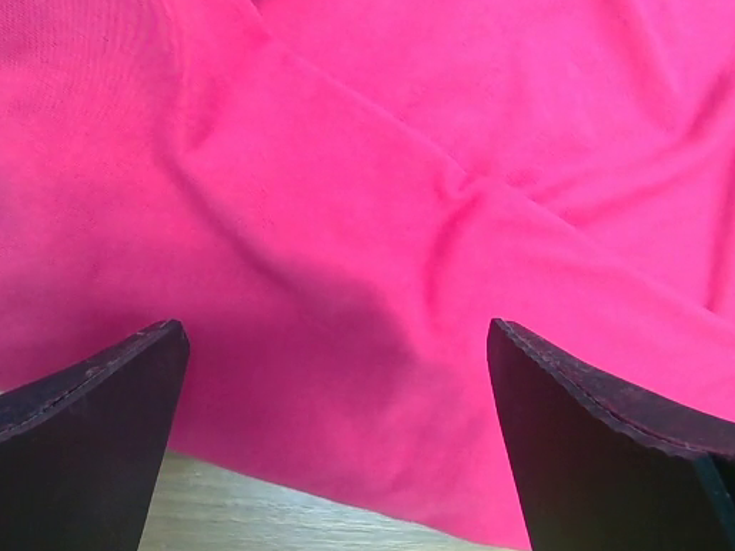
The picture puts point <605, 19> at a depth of 8.7 in.
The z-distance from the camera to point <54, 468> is 3.4 in.
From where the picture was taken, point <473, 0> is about 7.7 in away.
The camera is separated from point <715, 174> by 9.8 in.
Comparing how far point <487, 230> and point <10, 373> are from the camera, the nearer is point <10, 373>.
